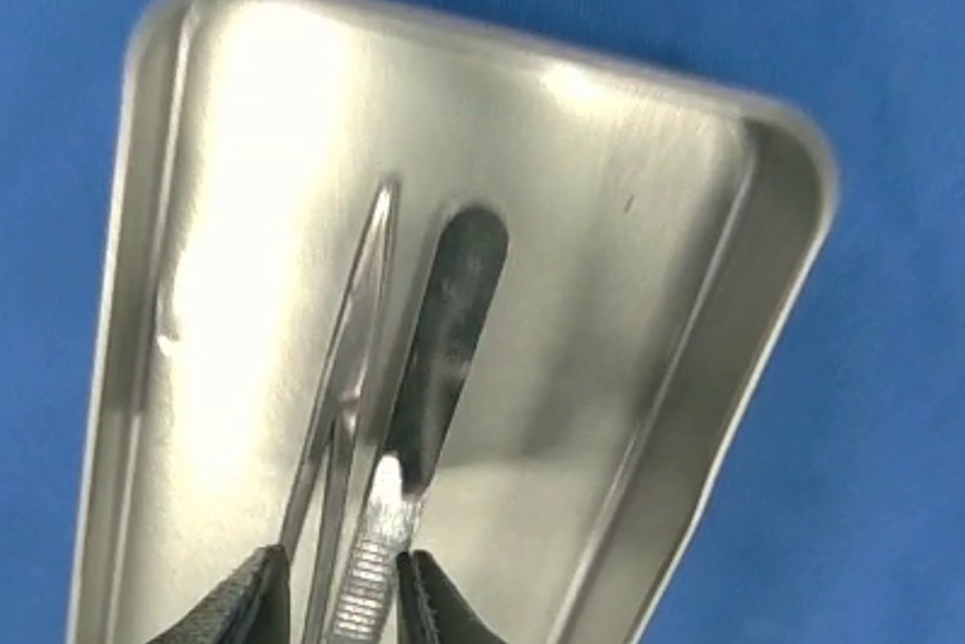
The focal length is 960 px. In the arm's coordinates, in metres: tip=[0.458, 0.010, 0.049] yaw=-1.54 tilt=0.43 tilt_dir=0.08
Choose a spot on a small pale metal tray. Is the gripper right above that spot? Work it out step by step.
Small pale metal tray: at (663, 202)
Spot straight below the gripper: (352, 501)
Error right in the image ≈ 0.047 m
Error up in the image ≈ 0.053 m
Image right, in the arm's axes = (cos(yaw), sin(yaw)) = (cos(-1.54), sin(-1.54)) = (0.031, -1.000)
Image up, in the arm's axes = (-sin(yaw), cos(yaw)) = (1.000, 0.031)
Move = error right * image right + error up * image up = 0.047 * (0.031, -1.000) + 0.053 * (1.000, 0.031) = (0.054, -0.045) m
Goal = tip + move = (0.458, 0.010) + (0.054, -0.045) = (0.512, -0.035) m
Length of the move = sqrt(0.054^2 + (-0.045)^2) = 0.070 m
Lined up (within 0.02 m)? 0.070 >= 0.02, so no
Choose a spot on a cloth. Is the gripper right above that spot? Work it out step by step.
Cloth: at (917, 560)
Spot straight below the gripper: (352, 501)
Error right in the image ≈ 0.104 m
Error up in the image ≈ -0.012 m
Image right, in the arm's axes = (cos(yaw), sin(yaw)) = (cos(-1.54), sin(-1.54)) = (0.031, -1.000)
Image up, in the arm's axes = (-sin(yaw), cos(yaw)) = (1.000, 0.031)
Move = error right * image right + error up * image up = 0.104 * (0.031, -1.000) + (-0.012) * (1.000, 0.031) = (-0.009, -0.104) m
Goal = tip + move = (0.458, 0.010) + (-0.009, -0.104) = (0.449, -0.094) m
Length of the move = sqrt((-0.009)^2 + (-0.104)^2) = 0.104 m
Lined up (within 0.02 m)? 0.104 >= 0.02, so no
